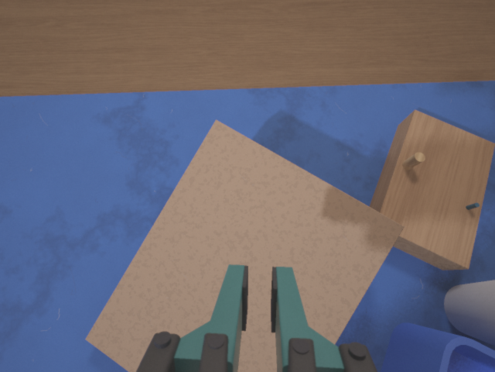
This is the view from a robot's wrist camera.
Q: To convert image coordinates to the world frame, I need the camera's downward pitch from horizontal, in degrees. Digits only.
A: 71
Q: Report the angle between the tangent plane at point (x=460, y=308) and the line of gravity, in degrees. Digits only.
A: 7
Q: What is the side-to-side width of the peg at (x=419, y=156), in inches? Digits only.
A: 0.4
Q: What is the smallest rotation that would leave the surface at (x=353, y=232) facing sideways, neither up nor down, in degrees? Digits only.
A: 73
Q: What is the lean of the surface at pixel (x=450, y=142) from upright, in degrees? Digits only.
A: 90
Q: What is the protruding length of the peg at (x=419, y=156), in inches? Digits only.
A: 0.8
